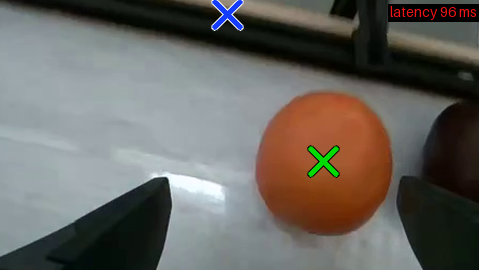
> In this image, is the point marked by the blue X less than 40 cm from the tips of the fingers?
Yep.
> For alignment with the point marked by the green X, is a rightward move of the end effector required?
Yep.
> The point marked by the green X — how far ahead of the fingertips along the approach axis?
6 cm.
